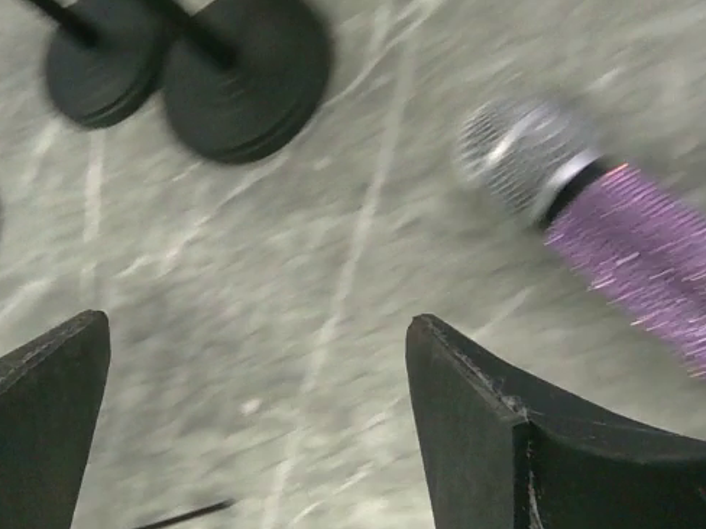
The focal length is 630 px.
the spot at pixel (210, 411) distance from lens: 32.1 cm.
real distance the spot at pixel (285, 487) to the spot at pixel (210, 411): 5.7 cm.
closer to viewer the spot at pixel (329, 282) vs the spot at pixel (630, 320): The spot at pixel (630, 320).
